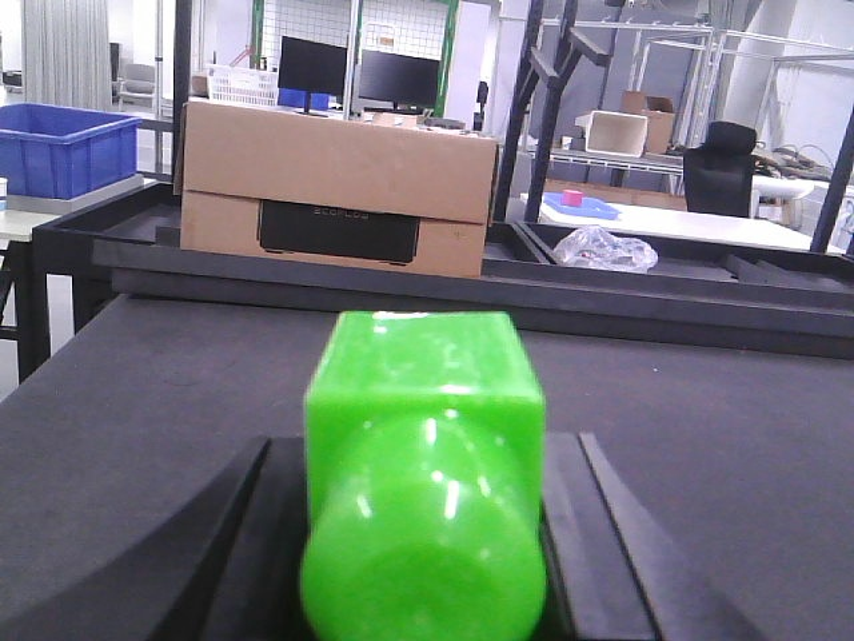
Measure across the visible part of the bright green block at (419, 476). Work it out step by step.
Actual size ~ 3.2 cm
Opposite edges: (308, 476), (541, 476)
Size in the image = 541 - 308 = 233 px
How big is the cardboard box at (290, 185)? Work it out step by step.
Actual size ~ 43.8 cm
Opposite edges: (183, 174), (488, 208)
Size in the image = sqrt((488 - 183)**2 + (208 - 174)**2) = 307 px
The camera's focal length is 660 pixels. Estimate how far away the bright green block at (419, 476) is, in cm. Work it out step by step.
Depth = focal length * actual size / size in the image = 660 * 3.2 / 233 = 9.1 cm
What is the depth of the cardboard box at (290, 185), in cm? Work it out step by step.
Depth = focal length * actual size / size in the image = 660 * 43.8 / 307 = 94.2 cm
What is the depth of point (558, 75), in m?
1.57
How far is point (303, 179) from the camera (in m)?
0.95
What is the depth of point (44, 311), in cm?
131.3
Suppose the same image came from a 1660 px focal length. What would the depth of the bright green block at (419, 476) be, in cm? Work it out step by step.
Depth = focal length * actual size / size in the image = 1660 * 3.2 / 233 = 22.8 cm
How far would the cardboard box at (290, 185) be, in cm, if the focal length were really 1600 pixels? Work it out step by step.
Depth = focal length * actual size / size in the image = 1600 * 43.8 / 307 = 228.3 cm
